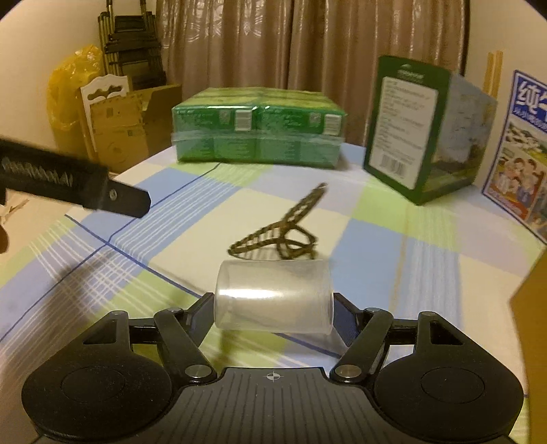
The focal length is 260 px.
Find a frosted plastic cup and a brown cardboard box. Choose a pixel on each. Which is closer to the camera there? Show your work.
Frosted plastic cup: at (276, 296), depth: about 13.2 cm
Brown cardboard box: at (132, 125), depth: about 85.3 cm
Comparison: 13.2 < 85.3
Answer: frosted plastic cup
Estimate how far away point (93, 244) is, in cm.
23.5
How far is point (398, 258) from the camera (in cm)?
24.2
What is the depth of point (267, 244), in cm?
21.2
